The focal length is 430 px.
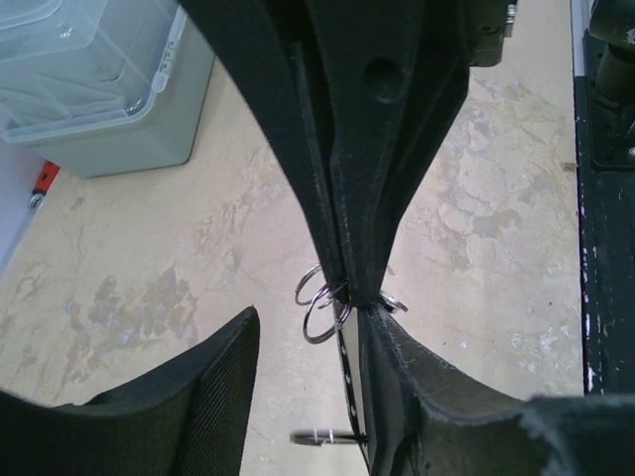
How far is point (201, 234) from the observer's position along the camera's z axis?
52.4 cm

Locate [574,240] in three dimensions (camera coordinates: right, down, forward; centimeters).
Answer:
(24.4, 0.2, 39.1)

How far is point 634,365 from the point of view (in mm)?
328

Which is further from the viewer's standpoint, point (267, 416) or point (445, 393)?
point (267, 416)

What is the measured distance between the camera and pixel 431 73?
0.372 feet

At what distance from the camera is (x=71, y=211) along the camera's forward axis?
0.611 meters

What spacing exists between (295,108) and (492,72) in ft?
1.638

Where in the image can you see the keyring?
(348, 382)

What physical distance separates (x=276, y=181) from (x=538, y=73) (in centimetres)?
33.7

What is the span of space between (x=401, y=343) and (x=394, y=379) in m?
0.021

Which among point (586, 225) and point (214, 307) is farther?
point (214, 307)

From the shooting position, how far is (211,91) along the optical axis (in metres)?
0.641

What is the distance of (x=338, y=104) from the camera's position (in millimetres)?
88

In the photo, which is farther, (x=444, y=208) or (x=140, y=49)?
(x=140, y=49)

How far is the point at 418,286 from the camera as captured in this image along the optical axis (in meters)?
0.417

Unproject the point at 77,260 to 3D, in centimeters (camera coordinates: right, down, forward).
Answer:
(-31.1, 2.9, 56.5)

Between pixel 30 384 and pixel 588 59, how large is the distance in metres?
0.738

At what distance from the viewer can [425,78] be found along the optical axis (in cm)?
11.4
